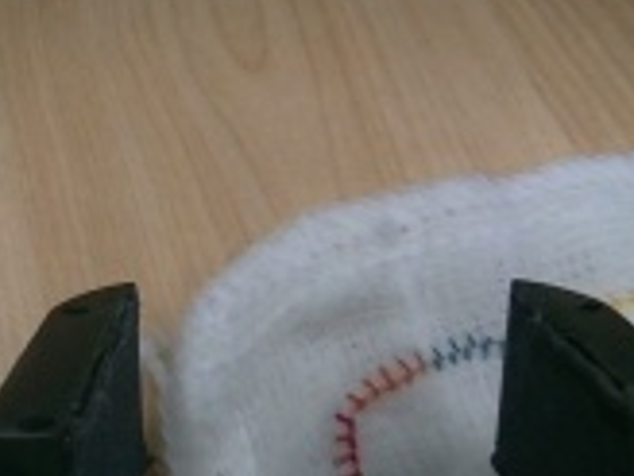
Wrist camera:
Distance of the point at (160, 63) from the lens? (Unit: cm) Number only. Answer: 14.7
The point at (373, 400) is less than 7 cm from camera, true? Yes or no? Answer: no
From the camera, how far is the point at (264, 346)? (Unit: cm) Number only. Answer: 12.1
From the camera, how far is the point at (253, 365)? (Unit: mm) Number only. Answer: 119
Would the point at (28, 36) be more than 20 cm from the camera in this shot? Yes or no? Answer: no
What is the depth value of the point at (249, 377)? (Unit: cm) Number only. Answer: 11.8
